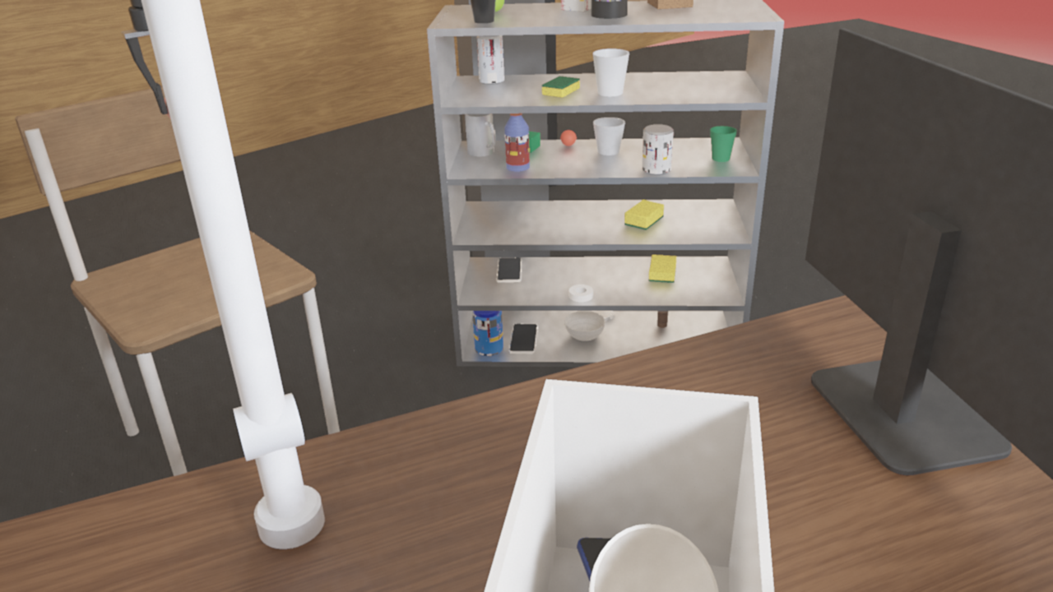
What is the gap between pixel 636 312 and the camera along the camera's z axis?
8.520 ft

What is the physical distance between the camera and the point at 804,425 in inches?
42.60

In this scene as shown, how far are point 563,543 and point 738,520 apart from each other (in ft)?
0.661

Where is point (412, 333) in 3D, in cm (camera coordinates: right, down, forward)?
(-35.2, 11.6, 256.1)

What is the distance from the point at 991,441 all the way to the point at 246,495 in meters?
0.916

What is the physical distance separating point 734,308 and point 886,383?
3.884 ft

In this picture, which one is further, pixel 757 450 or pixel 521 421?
pixel 521 421

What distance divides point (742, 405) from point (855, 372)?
18.52 inches

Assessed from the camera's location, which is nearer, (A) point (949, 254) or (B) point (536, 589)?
(B) point (536, 589)

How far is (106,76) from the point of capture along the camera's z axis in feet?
11.607

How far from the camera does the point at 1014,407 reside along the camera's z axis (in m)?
0.890

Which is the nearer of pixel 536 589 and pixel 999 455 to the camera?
pixel 536 589

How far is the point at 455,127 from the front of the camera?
2.253 metres

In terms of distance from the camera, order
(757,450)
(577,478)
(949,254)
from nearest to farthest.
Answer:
1. (757,450)
2. (577,478)
3. (949,254)

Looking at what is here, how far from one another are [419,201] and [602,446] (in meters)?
2.749

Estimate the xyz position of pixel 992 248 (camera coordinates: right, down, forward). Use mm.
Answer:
(502, -51, 893)

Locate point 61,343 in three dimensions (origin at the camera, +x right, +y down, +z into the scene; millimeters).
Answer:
(-1445, 147, 2576)

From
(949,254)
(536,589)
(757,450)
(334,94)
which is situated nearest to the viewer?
(757,450)

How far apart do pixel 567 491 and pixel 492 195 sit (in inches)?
75.17

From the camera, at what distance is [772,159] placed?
3777 millimetres

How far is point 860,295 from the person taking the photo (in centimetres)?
115.6

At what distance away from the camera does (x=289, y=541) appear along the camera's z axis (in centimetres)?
91.4

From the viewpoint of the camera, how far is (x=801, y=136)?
403.9cm
